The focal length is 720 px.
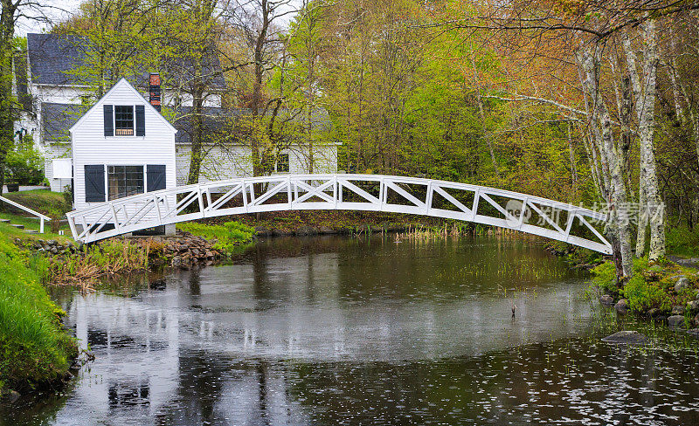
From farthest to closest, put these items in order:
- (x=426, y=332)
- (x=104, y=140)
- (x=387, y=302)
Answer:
1. (x=104, y=140)
2. (x=387, y=302)
3. (x=426, y=332)

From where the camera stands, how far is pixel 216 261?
27641 millimetres

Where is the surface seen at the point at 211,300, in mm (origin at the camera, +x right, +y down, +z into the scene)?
(-3620, 2310, 19047)

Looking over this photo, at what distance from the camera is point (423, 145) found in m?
43.4

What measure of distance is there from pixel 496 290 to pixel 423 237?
15.1 meters

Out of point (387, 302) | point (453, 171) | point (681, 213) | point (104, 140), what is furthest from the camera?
point (453, 171)

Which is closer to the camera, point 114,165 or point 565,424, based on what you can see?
point 565,424

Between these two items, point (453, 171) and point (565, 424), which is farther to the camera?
point (453, 171)

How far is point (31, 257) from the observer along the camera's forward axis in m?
20.7

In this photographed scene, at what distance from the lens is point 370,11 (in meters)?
40.0

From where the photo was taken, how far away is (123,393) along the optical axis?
1098cm

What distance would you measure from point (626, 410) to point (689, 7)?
17.9ft

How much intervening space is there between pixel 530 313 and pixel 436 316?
2.23 metres

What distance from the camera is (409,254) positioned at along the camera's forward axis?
28.7m

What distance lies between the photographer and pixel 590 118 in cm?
1811

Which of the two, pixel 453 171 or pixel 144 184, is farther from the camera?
pixel 453 171

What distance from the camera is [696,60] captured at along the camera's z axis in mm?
20516

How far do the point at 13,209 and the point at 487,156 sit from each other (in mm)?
25744

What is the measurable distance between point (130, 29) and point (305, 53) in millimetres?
10258

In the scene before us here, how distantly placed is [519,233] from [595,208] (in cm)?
1150

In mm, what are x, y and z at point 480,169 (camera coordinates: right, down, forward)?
(7606, -2502, 41875)

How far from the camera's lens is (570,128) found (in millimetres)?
26391

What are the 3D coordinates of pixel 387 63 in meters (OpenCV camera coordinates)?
(2.20, -8.67, 41.91)
